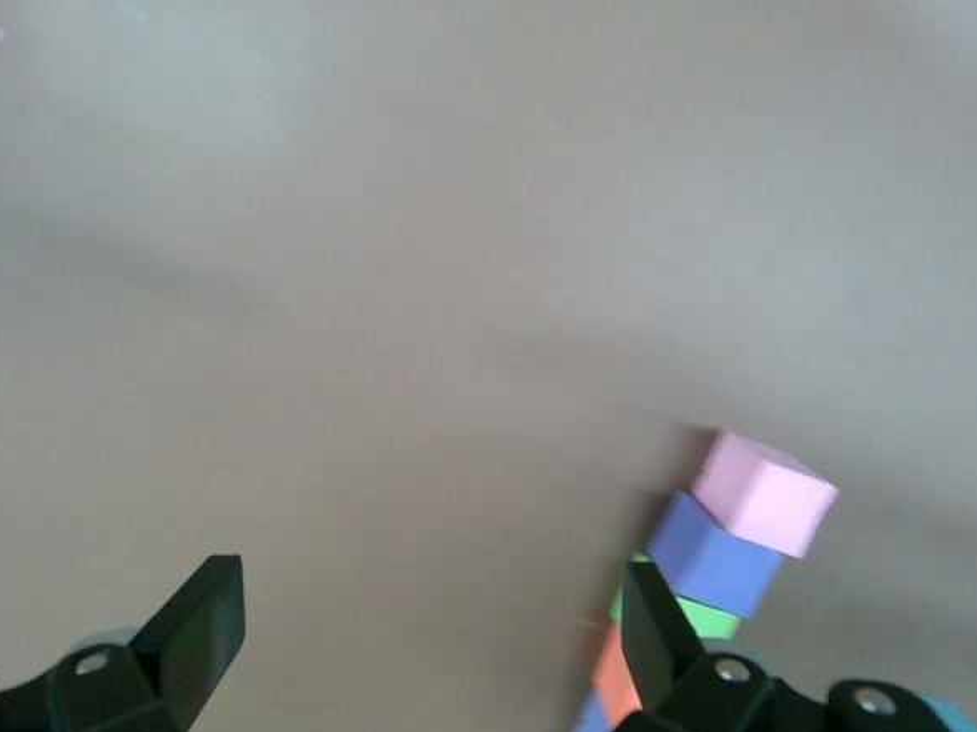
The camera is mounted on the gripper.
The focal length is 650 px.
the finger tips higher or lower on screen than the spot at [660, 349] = Lower.
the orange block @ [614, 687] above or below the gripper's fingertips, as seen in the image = Below.
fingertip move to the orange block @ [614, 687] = Right: 122 mm, then down: 238 mm, then forward: 328 mm.
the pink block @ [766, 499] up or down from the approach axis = Down.
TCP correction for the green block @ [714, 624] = Right: 188 mm, then down: 169 mm.
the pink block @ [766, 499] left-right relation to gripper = Right.
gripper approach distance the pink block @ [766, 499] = 277 mm.
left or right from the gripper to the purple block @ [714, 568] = Right.
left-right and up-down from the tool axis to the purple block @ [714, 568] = Right: 183 mm, then down: 121 mm.
